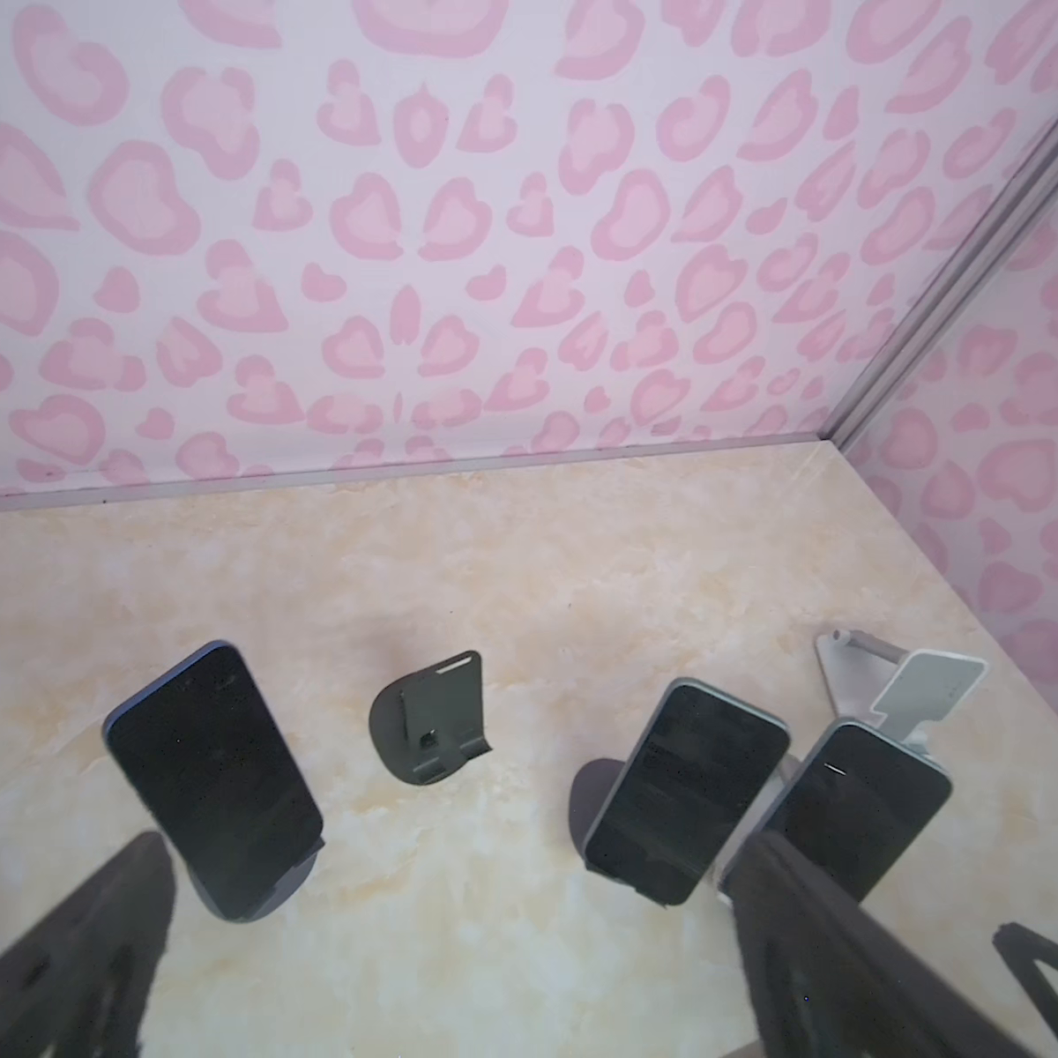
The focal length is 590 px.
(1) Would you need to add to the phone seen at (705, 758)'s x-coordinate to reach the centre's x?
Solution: no
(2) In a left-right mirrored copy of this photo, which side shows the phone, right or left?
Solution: left
